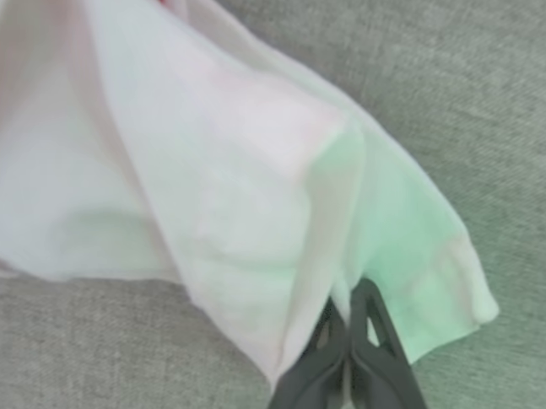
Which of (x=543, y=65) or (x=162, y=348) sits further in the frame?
(x=162, y=348)

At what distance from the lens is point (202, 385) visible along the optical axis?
0.360 feet

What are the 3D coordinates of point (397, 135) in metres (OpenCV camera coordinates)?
(0.028, -0.015, 0.091)

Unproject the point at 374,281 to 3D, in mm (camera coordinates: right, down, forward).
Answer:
(23, 17, 91)

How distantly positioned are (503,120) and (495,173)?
0.040 ft

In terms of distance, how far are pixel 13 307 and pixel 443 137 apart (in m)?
0.11

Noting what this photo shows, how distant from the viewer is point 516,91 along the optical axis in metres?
0.09

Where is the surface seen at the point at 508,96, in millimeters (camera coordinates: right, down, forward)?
(53, -24, 88)

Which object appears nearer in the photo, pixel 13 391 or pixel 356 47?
pixel 356 47

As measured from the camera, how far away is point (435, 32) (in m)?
0.09

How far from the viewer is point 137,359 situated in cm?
11.0

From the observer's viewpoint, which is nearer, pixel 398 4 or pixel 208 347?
pixel 398 4

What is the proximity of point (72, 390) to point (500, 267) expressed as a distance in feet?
0.37

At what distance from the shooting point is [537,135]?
8.9 cm

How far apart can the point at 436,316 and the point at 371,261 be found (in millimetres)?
21

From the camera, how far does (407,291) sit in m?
0.09

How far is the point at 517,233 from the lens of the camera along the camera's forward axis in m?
0.09

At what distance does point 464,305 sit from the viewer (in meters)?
0.09

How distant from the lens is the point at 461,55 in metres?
0.09

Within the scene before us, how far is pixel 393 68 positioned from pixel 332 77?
0.01m
